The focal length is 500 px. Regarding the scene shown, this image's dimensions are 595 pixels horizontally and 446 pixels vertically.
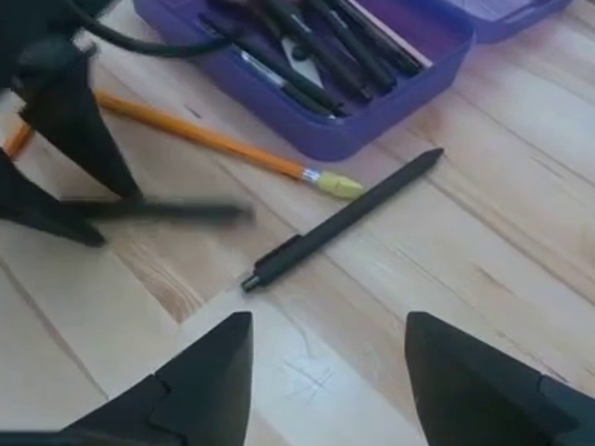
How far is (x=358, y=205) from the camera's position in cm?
27.0

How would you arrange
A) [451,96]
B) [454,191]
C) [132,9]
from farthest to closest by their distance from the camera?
1. [132,9]
2. [451,96]
3. [454,191]

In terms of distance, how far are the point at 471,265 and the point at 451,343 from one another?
0.603 feet

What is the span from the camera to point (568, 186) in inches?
11.55

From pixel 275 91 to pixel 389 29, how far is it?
12.3 centimetres

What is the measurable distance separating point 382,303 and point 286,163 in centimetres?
9.5

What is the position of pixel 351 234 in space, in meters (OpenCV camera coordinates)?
(0.029, 0.006, 0.268)

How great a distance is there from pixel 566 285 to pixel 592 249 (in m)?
0.030

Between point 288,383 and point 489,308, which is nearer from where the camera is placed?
point 288,383

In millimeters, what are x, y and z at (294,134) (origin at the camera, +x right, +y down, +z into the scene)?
(-2, -50, 289)

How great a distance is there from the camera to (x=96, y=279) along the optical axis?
24.6 cm

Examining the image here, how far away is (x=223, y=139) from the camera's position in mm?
294

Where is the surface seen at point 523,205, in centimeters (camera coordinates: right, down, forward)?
(12.7, -1.0, 28.4)

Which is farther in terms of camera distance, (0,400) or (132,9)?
(132,9)

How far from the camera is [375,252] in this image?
26.2cm

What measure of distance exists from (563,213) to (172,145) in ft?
0.744

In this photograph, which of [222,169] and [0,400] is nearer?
[0,400]

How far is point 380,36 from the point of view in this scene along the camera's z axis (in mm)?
343

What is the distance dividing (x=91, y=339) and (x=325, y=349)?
10.9 centimetres

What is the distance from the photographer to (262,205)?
276mm

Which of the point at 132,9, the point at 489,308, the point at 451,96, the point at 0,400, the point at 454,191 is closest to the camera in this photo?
the point at 0,400

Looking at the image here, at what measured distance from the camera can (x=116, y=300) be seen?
239 millimetres

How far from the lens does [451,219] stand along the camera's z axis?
27.6 centimetres
